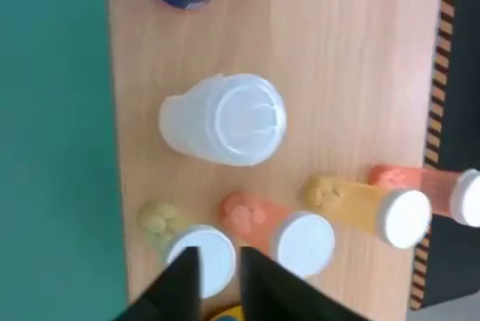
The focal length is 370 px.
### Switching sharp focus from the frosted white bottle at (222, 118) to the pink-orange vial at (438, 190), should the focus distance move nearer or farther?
farther

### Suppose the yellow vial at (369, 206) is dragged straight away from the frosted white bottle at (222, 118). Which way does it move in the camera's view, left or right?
right

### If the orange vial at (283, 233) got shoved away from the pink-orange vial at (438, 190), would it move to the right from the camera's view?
no

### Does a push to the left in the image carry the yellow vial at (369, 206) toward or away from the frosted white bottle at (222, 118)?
toward

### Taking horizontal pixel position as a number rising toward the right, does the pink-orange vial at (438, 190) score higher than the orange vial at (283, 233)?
yes

